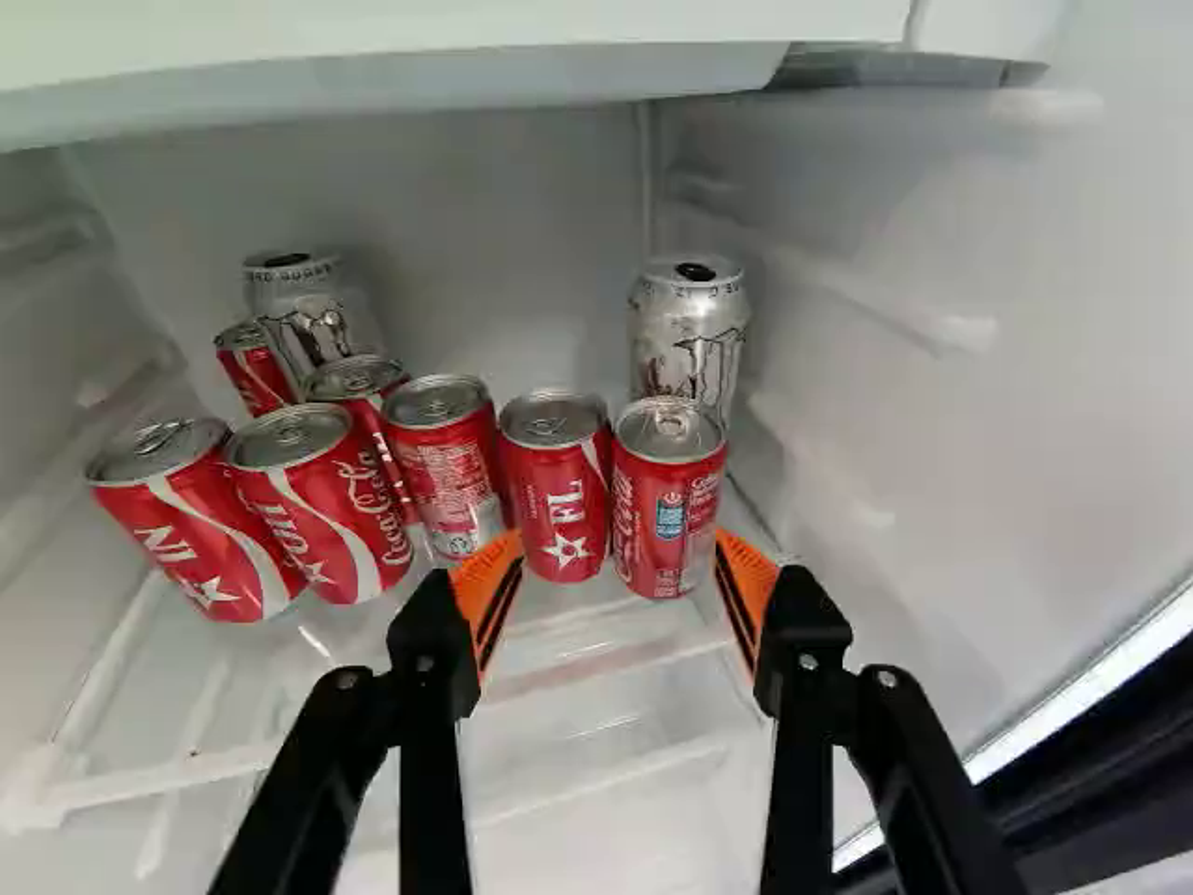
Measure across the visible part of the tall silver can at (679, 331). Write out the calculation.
Real size ≈ 6.1 cm
Opposite edges: (629, 321), (743, 344)
Size in pixels = √((743 − 629)² + (344 − 321)²) = 116 px
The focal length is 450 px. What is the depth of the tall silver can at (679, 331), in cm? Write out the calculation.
Distance from the camera = focal length × real size ÷ size in pixels = 450 × 6.1 ÷ 116 = 23.7 cm
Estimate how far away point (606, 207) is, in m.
0.356
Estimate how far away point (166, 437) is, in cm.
20.3
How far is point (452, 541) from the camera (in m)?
0.262
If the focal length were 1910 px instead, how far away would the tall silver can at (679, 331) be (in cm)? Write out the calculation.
Distance from the camera = focal length × real size ÷ size in pixels = 1910 × 6.1 ÷ 116 = 100.4 cm
